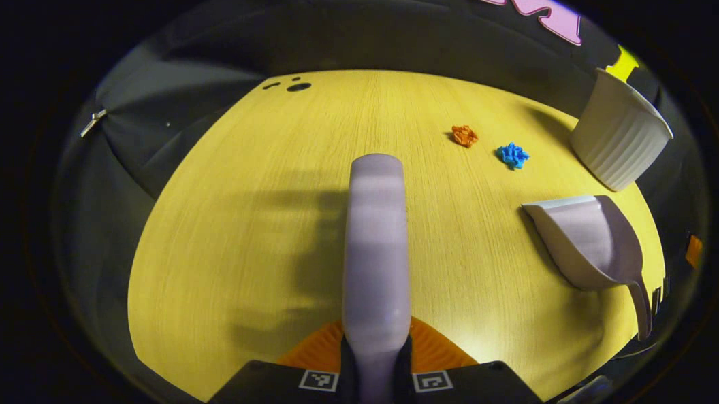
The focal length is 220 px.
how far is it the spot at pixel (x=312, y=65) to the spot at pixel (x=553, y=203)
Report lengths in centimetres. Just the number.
59.9
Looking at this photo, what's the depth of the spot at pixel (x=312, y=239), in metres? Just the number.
0.193
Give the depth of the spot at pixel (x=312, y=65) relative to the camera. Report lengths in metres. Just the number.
0.452
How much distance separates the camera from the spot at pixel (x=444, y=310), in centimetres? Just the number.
14.9
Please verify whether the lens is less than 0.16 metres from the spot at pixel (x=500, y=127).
No.
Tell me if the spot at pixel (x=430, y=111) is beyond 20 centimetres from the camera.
Yes.
